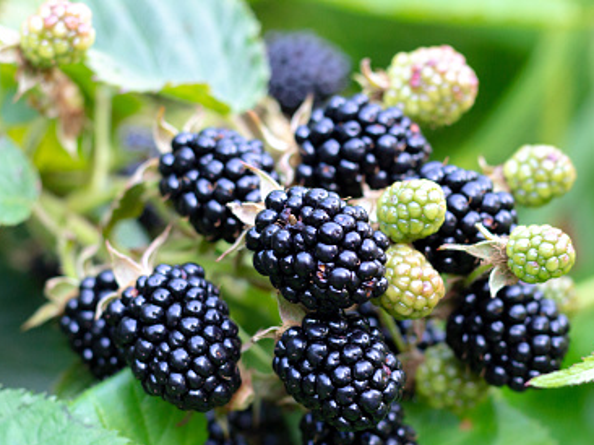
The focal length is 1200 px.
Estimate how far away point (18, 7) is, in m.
0.276
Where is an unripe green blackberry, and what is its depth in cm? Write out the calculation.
Pixel: (430, 85)
Endpoints: (388, 78), (476, 91)
Size in pixels = √((476 − 388)² + (91 − 78)²) = 89 px
True size ≈ 1.7 cm
Distance = focal length × true size ÷ size in pixels = 1200 × 1.7 ÷ 89 = 22.9 cm
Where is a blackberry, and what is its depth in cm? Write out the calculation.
Pixel: (179, 336)
Endpoints: (142, 276), (219, 405)
Size in pixels = √((219 − 142)² + (405 − 276)²) = 150 px
True size ≈ 2.5 cm
Distance = focal length × true size ÷ size in pixels = 1200 × 2.5 ÷ 150 = 20.0 cm
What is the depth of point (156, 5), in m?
0.276
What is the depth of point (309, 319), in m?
0.198
